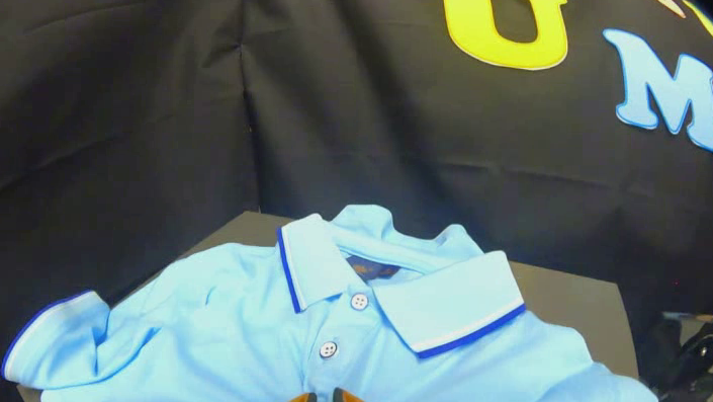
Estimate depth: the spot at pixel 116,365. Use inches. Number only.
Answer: 5.2
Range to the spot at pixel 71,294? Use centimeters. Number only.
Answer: 45.7
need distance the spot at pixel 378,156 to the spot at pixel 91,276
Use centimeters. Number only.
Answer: 72.7
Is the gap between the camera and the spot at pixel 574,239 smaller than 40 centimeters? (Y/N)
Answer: N
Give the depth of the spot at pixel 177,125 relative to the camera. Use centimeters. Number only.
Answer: 62.6
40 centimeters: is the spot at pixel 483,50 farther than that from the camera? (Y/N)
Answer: Y
